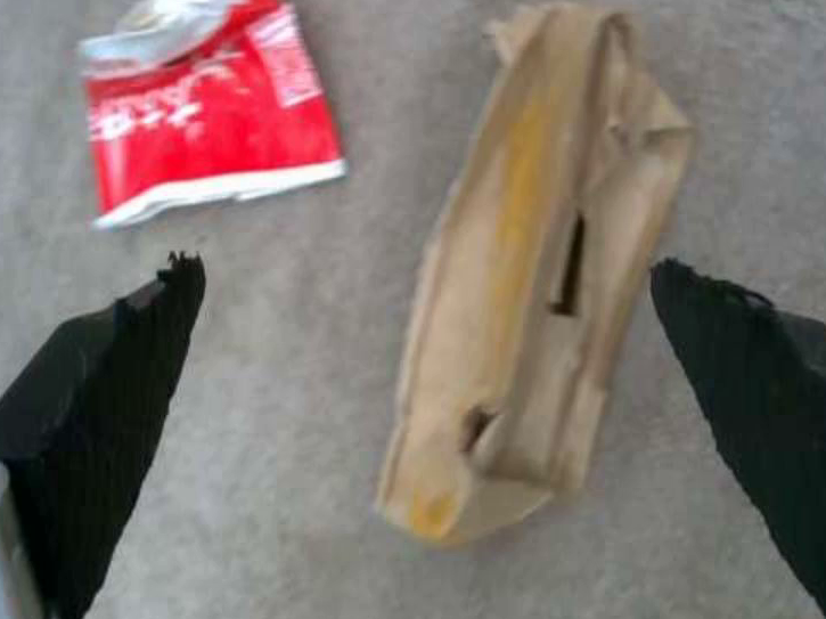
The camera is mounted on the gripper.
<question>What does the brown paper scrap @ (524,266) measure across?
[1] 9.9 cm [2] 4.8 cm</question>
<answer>[1]</answer>
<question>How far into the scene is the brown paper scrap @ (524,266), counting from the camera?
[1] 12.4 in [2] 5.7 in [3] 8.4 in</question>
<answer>[3]</answer>
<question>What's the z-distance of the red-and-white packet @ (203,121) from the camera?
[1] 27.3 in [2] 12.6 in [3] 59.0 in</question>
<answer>[2]</answer>
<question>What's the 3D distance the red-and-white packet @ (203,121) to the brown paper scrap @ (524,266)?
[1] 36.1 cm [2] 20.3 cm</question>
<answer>[2]</answer>
